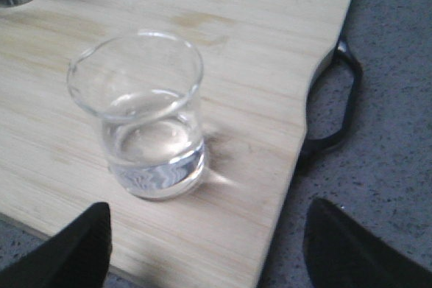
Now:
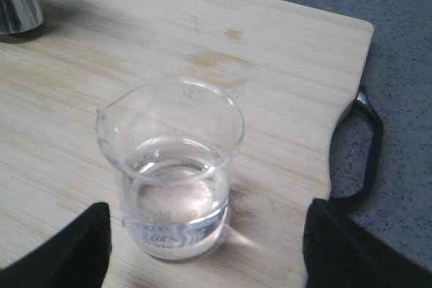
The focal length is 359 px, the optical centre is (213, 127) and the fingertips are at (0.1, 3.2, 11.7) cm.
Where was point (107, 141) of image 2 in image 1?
[79, 90]
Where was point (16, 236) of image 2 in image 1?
[15, 186]
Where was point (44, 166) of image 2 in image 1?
[38, 125]
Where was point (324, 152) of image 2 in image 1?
[301, 98]
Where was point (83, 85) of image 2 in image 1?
[71, 52]
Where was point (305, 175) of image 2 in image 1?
[282, 120]
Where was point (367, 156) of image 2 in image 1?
[347, 101]
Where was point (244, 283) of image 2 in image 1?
[222, 215]
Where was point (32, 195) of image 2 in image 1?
[27, 151]
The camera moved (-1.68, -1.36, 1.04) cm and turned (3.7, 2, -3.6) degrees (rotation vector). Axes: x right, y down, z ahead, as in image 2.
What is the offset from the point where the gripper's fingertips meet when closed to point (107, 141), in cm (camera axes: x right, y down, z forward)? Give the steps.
Same point in image 1: (79, 90)
Lens distortion: small
Corrected for the turn = (79, 90) rotated by (-3.7, -2, 3.6) degrees = (67, 104)
Parallax in x = 67 − 107 = -40 px
Pixels from centre = 67 − 213 = -146 px
Depth = (focal length × move right − pixels from centre × move ahead) / parallax = (359 × (-1.68) − (-146) × 1.04) / (-40) = (-603.12 − (-151.84)) / (-40) = -451.28 / (-40) = 11.3 cm
Right of the camera = (x − centre x) × depth / focal length = (107 − 213) × 11.3 / 359 = -3.3 cm
Down from the camera = (y − centre y) × depth / focal length = (141 − 127) × 11.3 / 359 = 0.4 cm
From the fingertips = (right, down, depth) − fingertips = (-3.3, 0.4, 11.3) − (0.1, 3.2, 11.7) = (-3.4, -2.8, -0.4) cm
Between the fingers? no
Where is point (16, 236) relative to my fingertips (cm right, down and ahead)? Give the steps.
Same point in image 1: (15, 186)
Lens distortion: small
Corrected for the turn = (15, 186) rotated by (-3.7, -2, 3.6) degrees = (-8, 198)
Parallax in y = 198 − 236 = -38 px
Pixels from centre = 198 − 127 = 71 px
Depth = (focal length × move down − pixels from centre × move ahead) / parallax = (359 × (-1.36) − 71 × 1.04) / (-38) = (-488.24 − 73.84) / (-38) = -562.08 / (-38) = 14.8 cm
Right of the camera ≈ -8.0 cm
Down from the camera ≈ 4.4 cm
From the fingertips = (right, down, depth) − fingertips = (-8.0, 4.4, 14.8) − (0.1, 3.2, 11.7) = (-8.1, 1.2, 3.1) cm
Between the fingers? no
